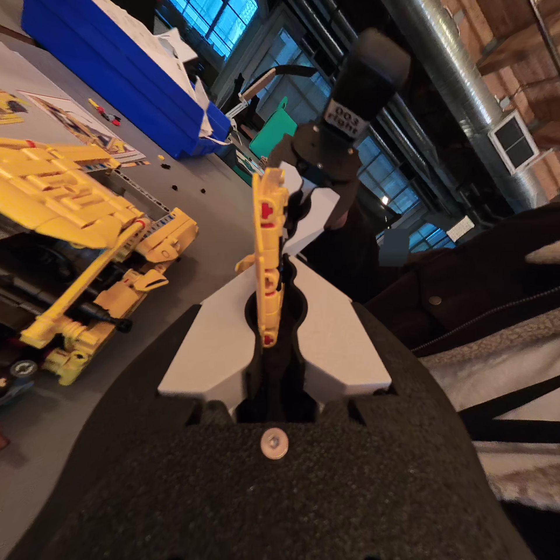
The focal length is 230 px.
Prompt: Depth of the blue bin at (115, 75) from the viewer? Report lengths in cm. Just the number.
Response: 38

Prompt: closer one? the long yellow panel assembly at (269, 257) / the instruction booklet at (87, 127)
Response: long yellow panel assembly

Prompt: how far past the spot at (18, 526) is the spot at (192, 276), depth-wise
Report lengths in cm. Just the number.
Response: 17

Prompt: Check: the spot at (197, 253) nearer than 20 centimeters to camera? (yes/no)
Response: No

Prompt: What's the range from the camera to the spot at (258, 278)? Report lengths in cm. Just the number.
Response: 8

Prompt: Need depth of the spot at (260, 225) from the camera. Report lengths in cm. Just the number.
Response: 8

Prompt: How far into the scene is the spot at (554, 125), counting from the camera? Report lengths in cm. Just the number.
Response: 291

